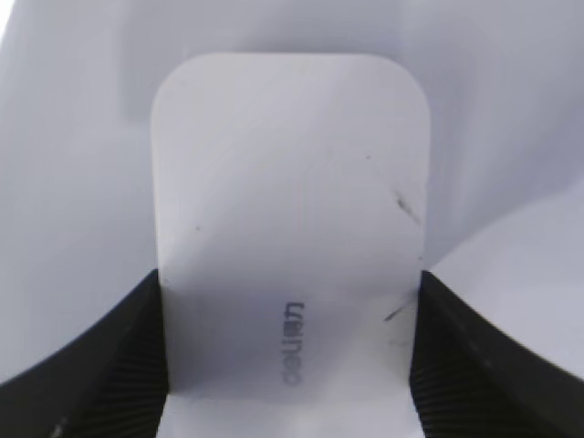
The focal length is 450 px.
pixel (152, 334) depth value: 9.8 cm
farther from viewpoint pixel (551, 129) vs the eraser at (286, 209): Pixel (551, 129)
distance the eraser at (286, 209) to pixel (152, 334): 4.0 cm
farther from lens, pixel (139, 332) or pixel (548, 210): Pixel (548, 210)
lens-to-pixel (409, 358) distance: 10.8 cm
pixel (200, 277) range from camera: 10.3 cm
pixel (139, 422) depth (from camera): 9.0 cm
